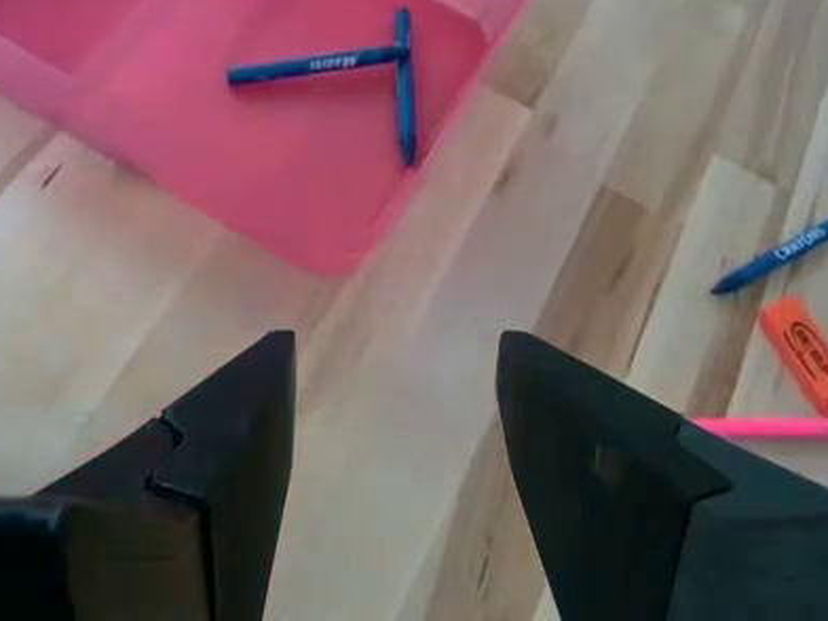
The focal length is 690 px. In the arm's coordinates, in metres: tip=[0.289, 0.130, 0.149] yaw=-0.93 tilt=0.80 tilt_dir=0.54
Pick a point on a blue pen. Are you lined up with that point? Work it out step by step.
Blue pen: at (814, 237)
Where the gripper would land if lowered straight down: (329, 486)
Gap right in the image ≈ 0.230 m
Gap up in the image ≈ 0.113 m
Image right, in the arm's axes = (cos(yaw), sin(yaw)) = (cos(-0.93), sin(-0.93)) = (0.598, -0.802)
Image up, in the arm's axes = (-sin(yaw), cos(yaw)) = (0.802, 0.598)
Move = gap right × image right + gap up × image up = 0.230 × (0.598, -0.802) + 0.113 × (0.802, 0.598) = (0.228, -0.117) m
Target = tip + move = (0.289, 0.130) + (0.228, -0.117) = (0.517, 0.013) m
Distance to move = √(0.228² + (-0.117)²) = 0.256 m
Lined up (within 0.02 m)? 0.256 ≥ 0.02, so no
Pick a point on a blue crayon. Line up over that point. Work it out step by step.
Blue crayon: at (334, 62)
Where the gripper would land if lowered straight down: (329, 486)
Gap right in the image ≈ -0.001 m
Gap up in the image ≈ 0.191 m
Image right, in the arm's axes = (cos(yaw), sin(yaw)) = (cos(-0.93), sin(-0.93)) = (0.598, -0.802)
Image up, in the arm's axes = (-sin(yaw), cos(yaw)) = (0.802, 0.598)
Move = gap right × image right + gap up × image up = -0.001 × (0.598, -0.802) + 0.191 × (0.802, 0.598) = (0.153, 0.115) m
Target = tip + move = (0.289, 0.130) + (0.153, 0.115) = (0.442, 0.245) m
Distance to move = √(0.153² + 0.115²) = 0.191 m
Lined up to begin with (within 0.02 m)? 0.191 ≥ 0.02, so no
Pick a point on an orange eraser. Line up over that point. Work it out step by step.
Orange eraser: at (795, 334)
Where the gripper would land if lowered straight down: (329, 486)
Gap right in the image ≈ 0.207 m
Gap up in the image ≈ 0.065 m
Image right, in the arm's axes = (cos(yaw), sin(yaw)) = (cos(-0.93), sin(-0.93)) = (0.598, -0.802)
Image up, in the arm's axes = (-sin(yaw), cos(yaw)) = (0.802, 0.598)
Move = gap right × image right + gap up × image up = 0.207 × (0.598, -0.802) + 0.065 × (0.802, 0.598) = (0.176, -0.127) m
Target = tip + move = (0.289, 0.130) + (0.176, -0.127) = (0.465, 0.003) m
Distance to move = √(0.176² + (-0.127)²) = 0.217 m
Lined up to begin with (within 0.02 m)? 0.217 ≥ 0.02, so no
